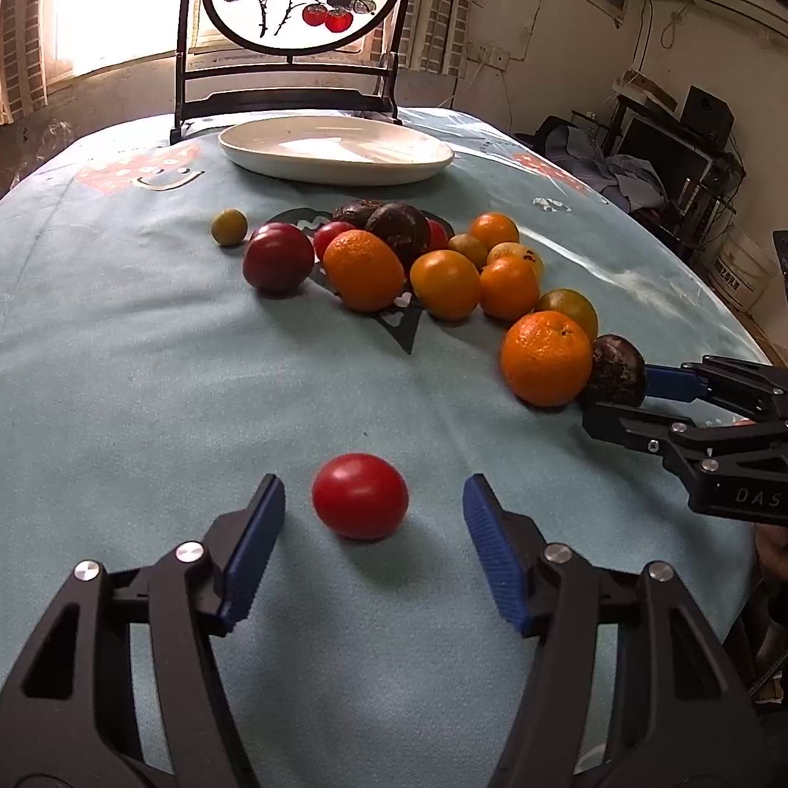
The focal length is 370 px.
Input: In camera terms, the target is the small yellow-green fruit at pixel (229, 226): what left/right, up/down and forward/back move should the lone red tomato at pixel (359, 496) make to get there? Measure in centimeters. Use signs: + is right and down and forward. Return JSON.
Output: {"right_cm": -8.9, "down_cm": -13.6, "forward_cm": 10.6}
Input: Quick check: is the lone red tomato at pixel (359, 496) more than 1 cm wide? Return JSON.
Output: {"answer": true}
